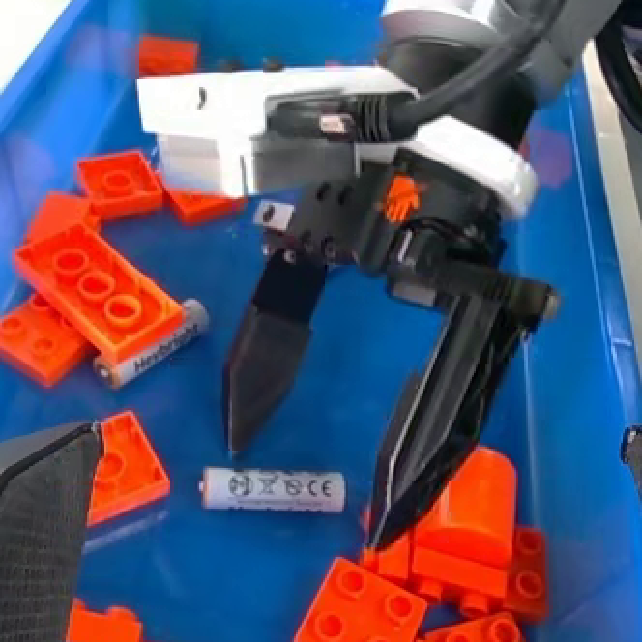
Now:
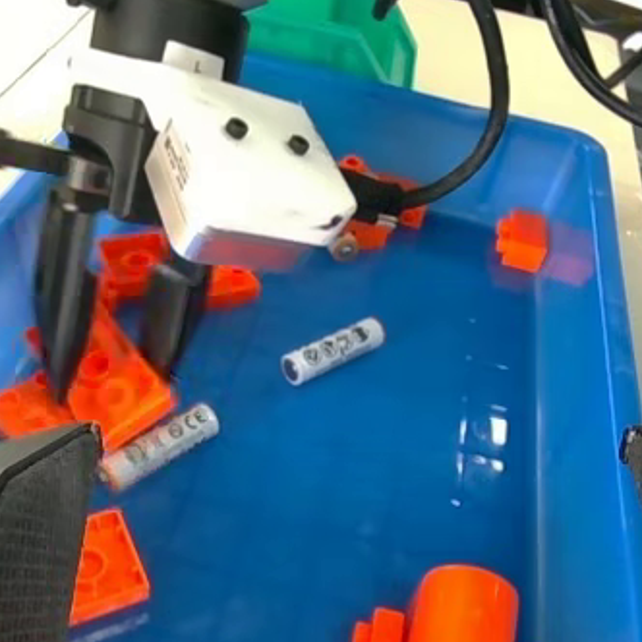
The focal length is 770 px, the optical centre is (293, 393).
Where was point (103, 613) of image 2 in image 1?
[126, 510]
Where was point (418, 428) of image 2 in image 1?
[411, 326]
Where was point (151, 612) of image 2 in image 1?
[171, 507]
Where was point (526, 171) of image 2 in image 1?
hidden
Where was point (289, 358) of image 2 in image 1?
hidden
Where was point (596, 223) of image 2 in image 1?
[576, 120]
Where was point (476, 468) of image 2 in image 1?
hidden
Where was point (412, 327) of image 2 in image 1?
hidden
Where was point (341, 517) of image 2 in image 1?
[344, 411]
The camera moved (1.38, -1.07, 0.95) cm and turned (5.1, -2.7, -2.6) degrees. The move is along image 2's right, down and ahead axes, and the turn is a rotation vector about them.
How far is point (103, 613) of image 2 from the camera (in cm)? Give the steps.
Same point in image 1: (126, 510)
Lens distortion: small
Corrected for the turn = (126, 510) rotated by (-5.1, 2.7, 2.6) degrees = (154, 573)
Disparity in x = 154 - 103 = 51 px
Pixels from centre = 154 - 293 = -139 px
Depth = (focal length · move right - pixels from centre · move ahead) / disparity = (770 · 1.38 - (-139) · 0.95) / 51 = (1062.6 - (-132.05)) / 51 = 1194.65 / 51 = 23.4 cm
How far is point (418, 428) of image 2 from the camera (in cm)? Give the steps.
Same point in image 1: (411, 326)
Lens distortion: small
Corrected for the turn = (411, 326) rotated by (-5.1, 2.7, 2.6) degrees = (449, 401)
Disparity in x = 449 - 418 = 31 px
Pixels from centre = 449 - 293 = 156 px
Depth = (focal length · move right - pixels from centre · move ahead) / disparity = (770 · 1.38 - 156 · 0.95) / 31 = (1062.6 - 148.2) / 31 = 914.4 / 31 = 29.5 cm
